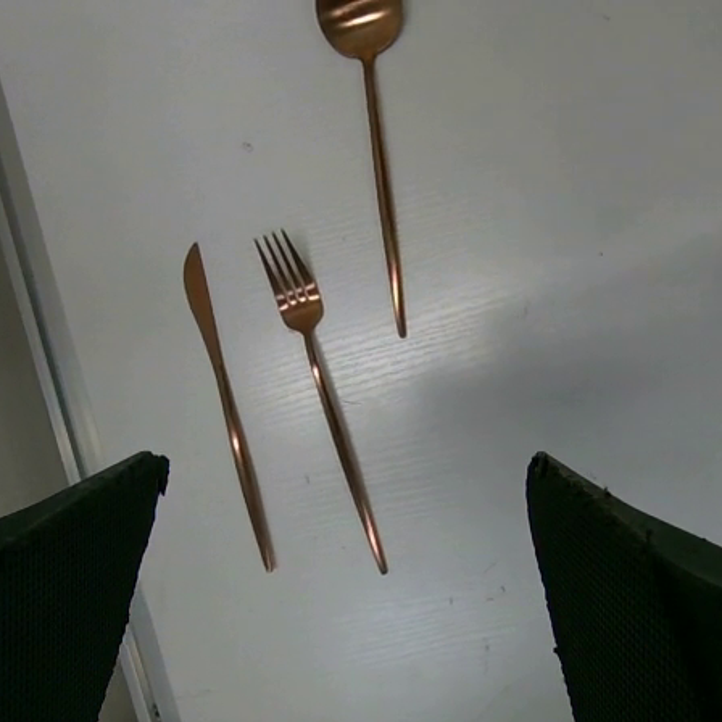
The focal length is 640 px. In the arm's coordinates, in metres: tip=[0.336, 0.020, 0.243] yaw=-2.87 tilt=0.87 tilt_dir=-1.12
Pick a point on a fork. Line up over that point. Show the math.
Fork: at (297, 297)
Going straight down, the gripper lands at: (435, 408)
Gap right in the picture: about -0.082 m
Gap up in the picture: about 0.066 m
Picture right, in the arm's axes = (cos(yaw), sin(yaw)) = (cos(-2.87), sin(-2.87)) = (-0.963, -0.268)
Picture up, in the arm's axes = (-sin(yaw), cos(yaw)) = (0.268, -0.963)
Move = gap right * picture right + gap up * picture up = -0.082 * (-0.963, -0.268) + 0.066 * (0.268, -0.963) = (0.097, -0.042) m
Goal = tip + move = (0.336, 0.020) + (0.097, -0.042) = (0.433, -0.022) m
Distance to move = sqrt(0.097^2 + (-0.042)^2) = 0.106 m
Lined up to begin with (within 0.02 m)? 0.106 >= 0.02, so no
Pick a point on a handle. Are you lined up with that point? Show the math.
Handle: at (334, 414)
Going straight down, the gripper lands at: (435, 408)
Gap right in the picture: about -0.061 m
Gap up in the picture: about -0.005 m
Picture right, in the arm's axes = (cos(yaw), sin(yaw)) = (cos(-2.87), sin(-2.87)) = (-0.963, -0.268)
Picture up, in the arm's axes = (-sin(yaw), cos(yaw)) = (0.268, -0.963)
Move = gap right * picture right + gap up * picture up = -0.061 * (-0.963, -0.268) + (-0.005) * (0.268, -0.963) = (0.057, 0.021) m
Goal = tip + move = (0.336, 0.020) + (0.057, 0.021) = (0.393, 0.041) m
Distance to move = sqrt(0.057^2 + 0.021^2) = 0.061 m
Lined up (within 0.02 m)? 0.061 >= 0.02, so no
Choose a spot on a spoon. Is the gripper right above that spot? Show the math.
Spoon: at (361, 28)
Going straight down, the gripper lands at: (435, 408)
Gap right in the picture: about -0.041 m
Gap up in the picture: about 0.215 m
Picture right, in the arm's axes = (cos(yaw), sin(yaw)) = (cos(-2.87), sin(-2.87)) = (-0.963, -0.268)
Picture up, in the arm's axes = (-sin(yaw), cos(yaw)) = (0.268, -0.963)
Move = gap right * picture right + gap up * picture up = -0.041 * (-0.963, -0.268) + 0.215 * (0.268, -0.963) = (0.097, -0.196) m
Goal = tip + move = (0.336, 0.020) + (0.097, -0.196) = (0.433, -0.176) m
Distance to move = sqrt(0.097^2 + (-0.196)^2) = 0.219 m
Lined up (within 0.02 m)? 0.219 >= 0.02, so no
